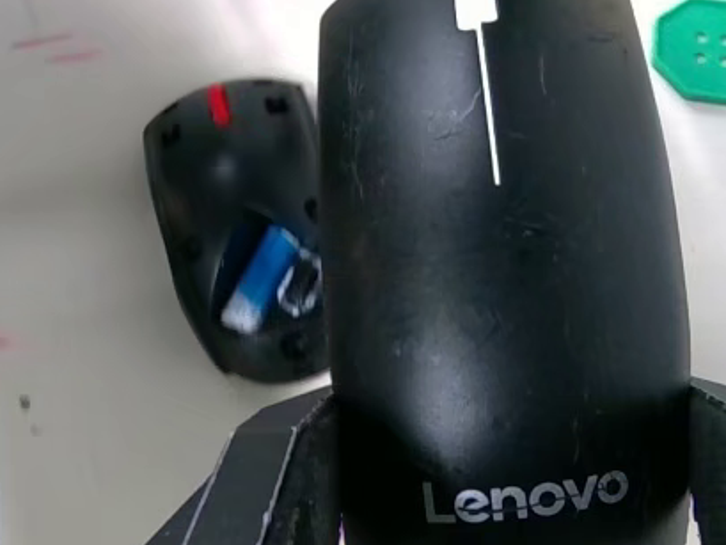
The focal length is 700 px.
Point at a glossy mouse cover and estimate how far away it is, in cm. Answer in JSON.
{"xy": [506, 320], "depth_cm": 8.5}
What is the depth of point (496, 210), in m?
0.087
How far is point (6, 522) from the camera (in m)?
0.210
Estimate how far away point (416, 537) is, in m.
0.086
